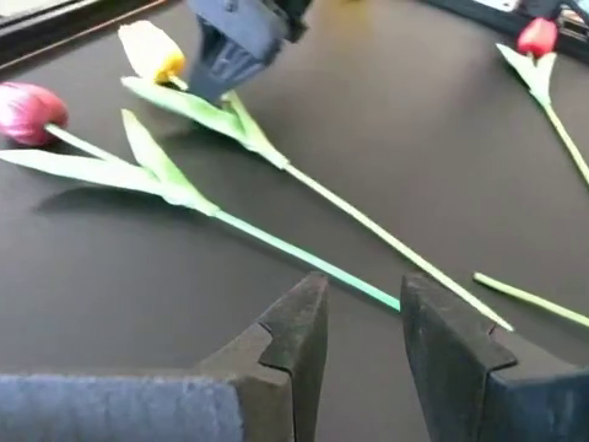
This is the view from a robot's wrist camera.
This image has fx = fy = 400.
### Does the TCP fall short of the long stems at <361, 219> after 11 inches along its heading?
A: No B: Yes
A: No

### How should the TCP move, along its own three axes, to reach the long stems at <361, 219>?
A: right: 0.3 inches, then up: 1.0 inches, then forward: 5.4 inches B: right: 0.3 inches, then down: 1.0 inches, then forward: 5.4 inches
B: right: 0.3 inches, then down: 1.0 inches, then forward: 5.4 inches

